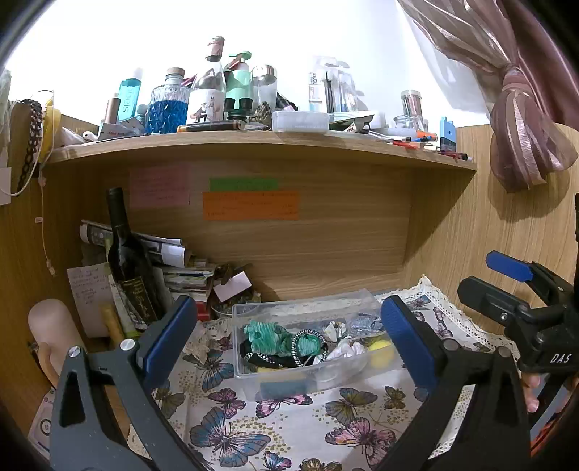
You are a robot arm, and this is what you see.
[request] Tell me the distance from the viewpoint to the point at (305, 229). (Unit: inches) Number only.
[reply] 19.7
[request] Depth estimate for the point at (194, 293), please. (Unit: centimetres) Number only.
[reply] 36.7
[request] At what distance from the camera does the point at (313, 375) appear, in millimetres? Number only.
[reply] 243
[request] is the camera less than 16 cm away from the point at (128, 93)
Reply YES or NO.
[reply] NO
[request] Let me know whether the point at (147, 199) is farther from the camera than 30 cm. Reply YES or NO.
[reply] YES
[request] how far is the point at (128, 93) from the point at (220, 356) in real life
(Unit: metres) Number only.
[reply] 0.480
